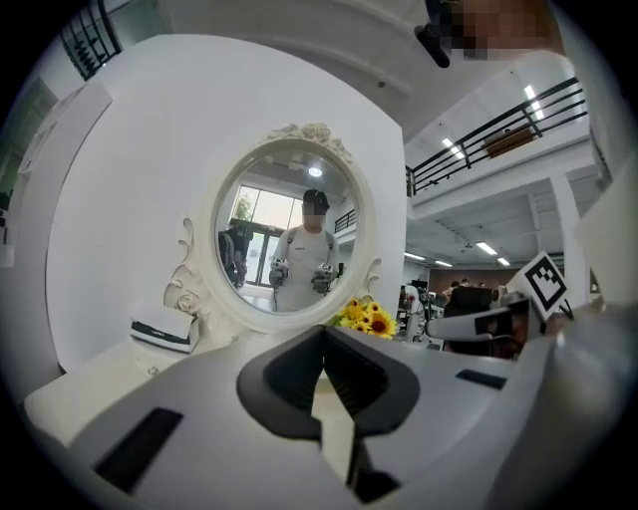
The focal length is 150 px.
the spot at pixel (366, 144) distance from lens: 0.564m
front-most of the spot at pixel (438, 270), the spot at pixel (340, 157): the spot at pixel (340, 157)
camera range to the spot at pixel (411, 131): 2.990m
depth reading for the spot at pixel (309, 284): 0.455m
true distance the spot at pixel (309, 284) to the spot at pixel (411, 131): 4.854m
estimated 3D distance, the spot at pixel (340, 157) to the spot at pixel (364, 295): 0.476m
the spot at pixel (331, 336) depth value: 0.097m
